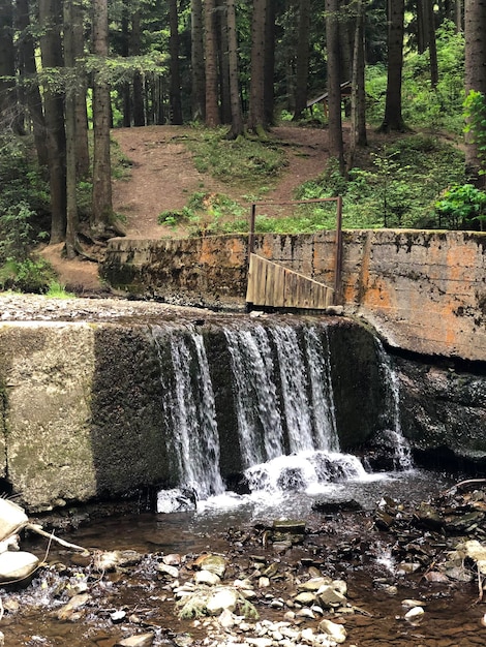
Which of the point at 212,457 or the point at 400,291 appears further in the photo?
the point at 400,291

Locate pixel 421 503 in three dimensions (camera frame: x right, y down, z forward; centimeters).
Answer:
(204, 206, 706)

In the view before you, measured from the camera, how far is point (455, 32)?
27.6m

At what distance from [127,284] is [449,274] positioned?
7486mm

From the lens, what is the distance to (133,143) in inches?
869

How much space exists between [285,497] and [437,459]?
2.80m

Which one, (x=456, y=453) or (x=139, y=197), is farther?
(x=139, y=197)

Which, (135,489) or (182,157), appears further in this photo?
(182,157)

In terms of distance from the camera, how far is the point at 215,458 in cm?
764

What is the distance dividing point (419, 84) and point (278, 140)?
22.7ft

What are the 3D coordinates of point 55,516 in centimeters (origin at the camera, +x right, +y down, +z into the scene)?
(-190, 195, 625)

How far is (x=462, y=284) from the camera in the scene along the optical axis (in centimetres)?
852

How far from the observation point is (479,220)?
29.6 feet

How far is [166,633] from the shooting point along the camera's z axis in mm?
4230

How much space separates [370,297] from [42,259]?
8306 mm

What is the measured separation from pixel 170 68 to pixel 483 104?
65.3 ft

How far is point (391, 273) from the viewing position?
9445 mm

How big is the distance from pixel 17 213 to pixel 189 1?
1801 cm

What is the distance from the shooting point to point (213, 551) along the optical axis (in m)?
5.71

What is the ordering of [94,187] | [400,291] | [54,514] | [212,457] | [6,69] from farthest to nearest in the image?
[6,69], [94,187], [400,291], [212,457], [54,514]

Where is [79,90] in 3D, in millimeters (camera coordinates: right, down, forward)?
(-3737, -5316, 14094)

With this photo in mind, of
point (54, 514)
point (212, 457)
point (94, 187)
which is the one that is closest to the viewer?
point (54, 514)

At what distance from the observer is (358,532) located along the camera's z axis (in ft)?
20.5
